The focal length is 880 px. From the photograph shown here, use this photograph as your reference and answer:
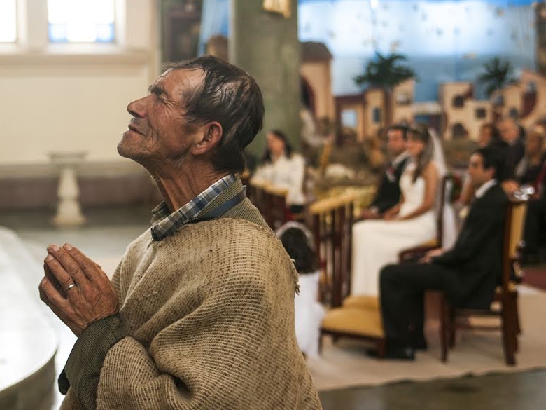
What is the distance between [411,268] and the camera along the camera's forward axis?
655cm

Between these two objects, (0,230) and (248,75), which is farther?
(0,230)

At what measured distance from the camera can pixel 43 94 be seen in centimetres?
1548

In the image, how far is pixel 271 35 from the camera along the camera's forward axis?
11.1 meters

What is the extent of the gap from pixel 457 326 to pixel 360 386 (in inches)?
47.1

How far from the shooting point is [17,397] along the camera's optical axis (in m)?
4.23

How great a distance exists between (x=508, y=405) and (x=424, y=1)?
34.9 ft

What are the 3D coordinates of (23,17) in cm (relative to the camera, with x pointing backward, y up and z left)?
(-1532, 326, 435)

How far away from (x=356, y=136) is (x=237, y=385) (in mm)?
12754

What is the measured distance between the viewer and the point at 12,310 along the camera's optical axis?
19.1 ft

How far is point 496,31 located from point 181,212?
1403 centimetres

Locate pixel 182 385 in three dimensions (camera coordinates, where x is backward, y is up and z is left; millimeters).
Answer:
(-1803, -369, 186)

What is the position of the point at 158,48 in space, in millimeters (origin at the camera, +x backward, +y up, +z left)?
(-15760, 2798, 2051)

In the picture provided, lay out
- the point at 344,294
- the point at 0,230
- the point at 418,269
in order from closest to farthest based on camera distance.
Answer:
the point at 418,269, the point at 344,294, the point at 0,230

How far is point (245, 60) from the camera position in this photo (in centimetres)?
1107

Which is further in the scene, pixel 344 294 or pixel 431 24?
pixel 431 24

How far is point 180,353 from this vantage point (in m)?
1.80

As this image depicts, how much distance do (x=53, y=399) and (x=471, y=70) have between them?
38.7 feet

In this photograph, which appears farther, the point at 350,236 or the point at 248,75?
the point at 350,236

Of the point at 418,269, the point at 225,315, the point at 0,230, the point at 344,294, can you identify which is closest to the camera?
the point at 225,315

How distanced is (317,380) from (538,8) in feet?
35.8

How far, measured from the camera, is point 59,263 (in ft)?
6.28

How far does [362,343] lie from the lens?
7.09 meters
